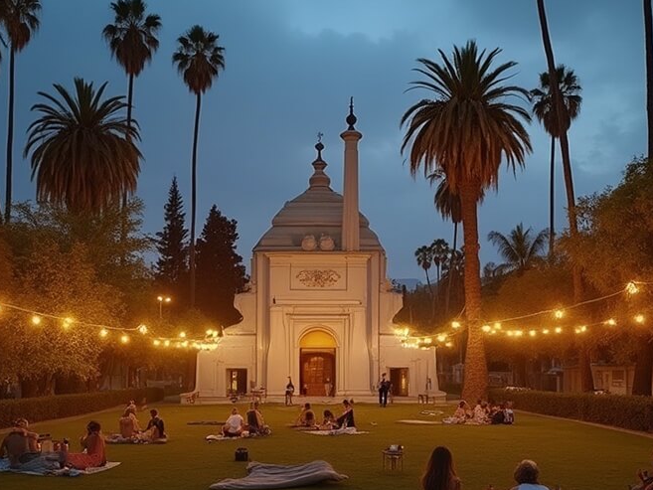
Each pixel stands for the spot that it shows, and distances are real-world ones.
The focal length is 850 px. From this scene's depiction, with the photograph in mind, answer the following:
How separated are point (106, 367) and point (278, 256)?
13471 mm

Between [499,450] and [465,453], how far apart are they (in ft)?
4.20

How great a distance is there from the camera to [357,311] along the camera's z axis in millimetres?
53714

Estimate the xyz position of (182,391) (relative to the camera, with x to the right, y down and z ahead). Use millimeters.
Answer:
(-12408, 12580, 72848)

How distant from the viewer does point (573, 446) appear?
2289cm

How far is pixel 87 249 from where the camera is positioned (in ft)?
136

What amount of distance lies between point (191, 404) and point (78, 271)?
47.0 feet

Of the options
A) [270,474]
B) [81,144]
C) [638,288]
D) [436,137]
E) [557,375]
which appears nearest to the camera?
[270,474]

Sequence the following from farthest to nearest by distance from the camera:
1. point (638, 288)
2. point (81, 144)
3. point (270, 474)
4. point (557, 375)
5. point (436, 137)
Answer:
point (557, 375), point (81, 144), point (436, 137), point (638, 288), point (270, 474)

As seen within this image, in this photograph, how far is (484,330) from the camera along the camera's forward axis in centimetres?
4064

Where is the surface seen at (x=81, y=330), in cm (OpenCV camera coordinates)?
(-1080, 378, 3749)

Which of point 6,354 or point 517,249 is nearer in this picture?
point 6,354

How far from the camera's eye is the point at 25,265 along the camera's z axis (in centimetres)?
3818

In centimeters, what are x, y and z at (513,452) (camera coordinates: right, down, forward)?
(466, 518, 2108)

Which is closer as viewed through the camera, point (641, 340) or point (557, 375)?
point (641, 340)

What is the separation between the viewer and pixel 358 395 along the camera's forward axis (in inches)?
2031

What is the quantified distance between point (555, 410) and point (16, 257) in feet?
82.3

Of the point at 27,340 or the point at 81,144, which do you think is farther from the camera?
the point at 81,144

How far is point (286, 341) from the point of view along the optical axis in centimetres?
5329

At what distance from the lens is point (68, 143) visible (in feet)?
152

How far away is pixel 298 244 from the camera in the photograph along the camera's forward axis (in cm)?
5656

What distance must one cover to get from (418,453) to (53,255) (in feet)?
74.1

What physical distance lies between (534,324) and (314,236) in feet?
62.6
